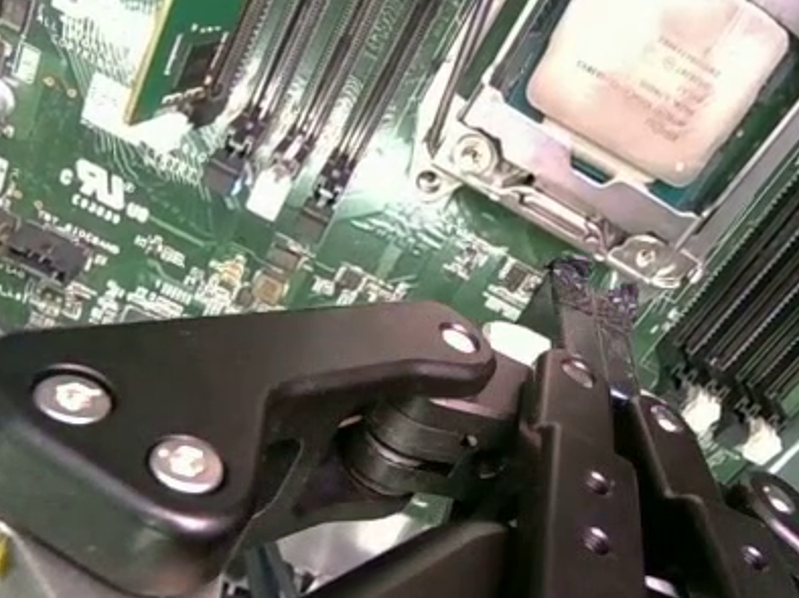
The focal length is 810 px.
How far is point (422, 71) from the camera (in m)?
0.17
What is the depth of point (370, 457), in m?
0.11
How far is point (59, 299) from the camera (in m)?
0.20
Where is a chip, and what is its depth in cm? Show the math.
Pixel: (662, 55)
Edges: (569, 6), (743, 114)
Size in the image = √((743 - 569)² + (114 - 6)²) = 205 px
Physical size ≈ 4.3 cm
Depth = focal length · physical size / size in the image = 810 · 4.3 / 205 = 17.0 cm
